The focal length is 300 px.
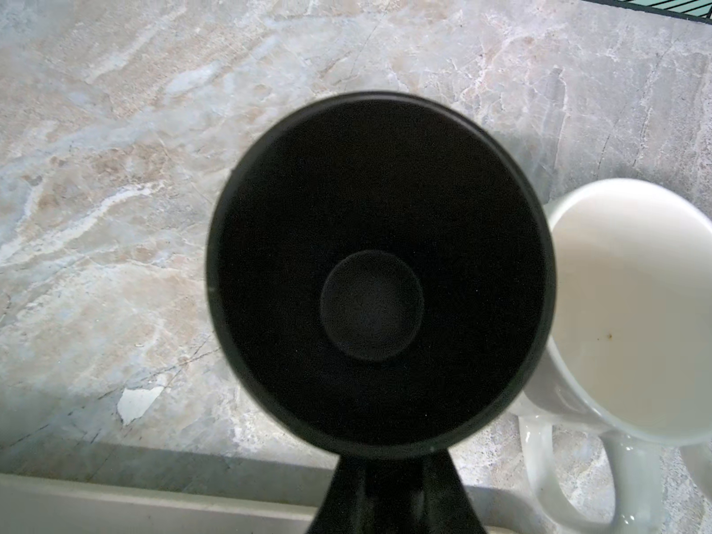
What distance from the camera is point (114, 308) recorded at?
179 mm

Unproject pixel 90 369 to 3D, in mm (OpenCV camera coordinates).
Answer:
(-134, 49, 171)

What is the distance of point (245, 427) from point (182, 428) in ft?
0.101

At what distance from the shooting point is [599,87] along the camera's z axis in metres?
0.220

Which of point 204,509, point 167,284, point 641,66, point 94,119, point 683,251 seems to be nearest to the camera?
point 683,251

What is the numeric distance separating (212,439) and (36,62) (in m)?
0.242

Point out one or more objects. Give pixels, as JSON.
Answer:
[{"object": "white mug", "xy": [647, 314]}]

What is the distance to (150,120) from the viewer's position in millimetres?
205

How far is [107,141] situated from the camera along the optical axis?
201 mm

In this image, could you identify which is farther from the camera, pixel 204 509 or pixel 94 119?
pixel 94 119

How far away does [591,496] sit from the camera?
0.156m

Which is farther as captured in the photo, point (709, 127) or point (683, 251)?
point (709, 127)

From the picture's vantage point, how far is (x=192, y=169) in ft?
0.650

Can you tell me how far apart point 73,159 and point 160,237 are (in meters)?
0.070

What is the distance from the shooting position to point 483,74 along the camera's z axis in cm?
22.0

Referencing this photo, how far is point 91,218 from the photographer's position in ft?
0.622

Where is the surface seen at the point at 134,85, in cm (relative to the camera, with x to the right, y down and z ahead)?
(-14.1, -10.9, 21.0)

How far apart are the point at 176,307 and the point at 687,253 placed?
0.241 m
